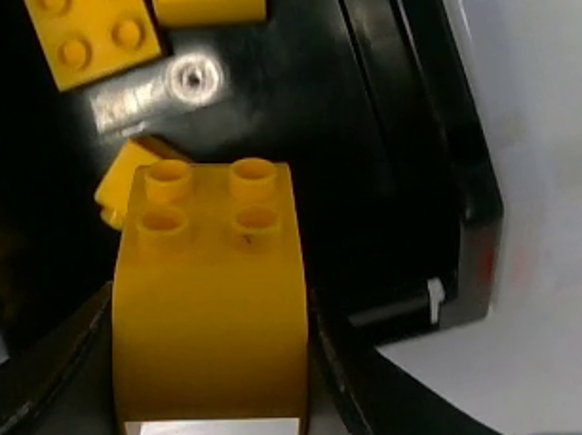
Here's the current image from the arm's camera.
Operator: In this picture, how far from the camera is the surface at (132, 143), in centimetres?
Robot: 19.8
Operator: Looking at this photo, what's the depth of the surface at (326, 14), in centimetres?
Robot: 22.4
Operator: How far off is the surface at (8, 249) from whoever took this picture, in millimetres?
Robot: 173
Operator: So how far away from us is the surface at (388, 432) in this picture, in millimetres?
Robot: 78
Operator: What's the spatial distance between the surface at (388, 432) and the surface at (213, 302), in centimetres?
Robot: 5.3
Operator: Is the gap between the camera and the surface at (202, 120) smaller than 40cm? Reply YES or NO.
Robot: YES.
